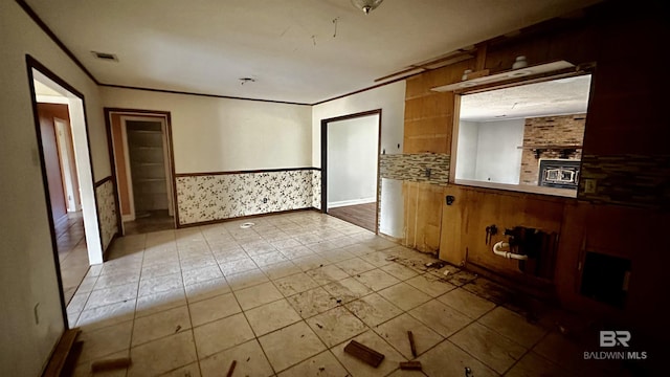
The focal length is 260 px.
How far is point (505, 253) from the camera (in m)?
2.516
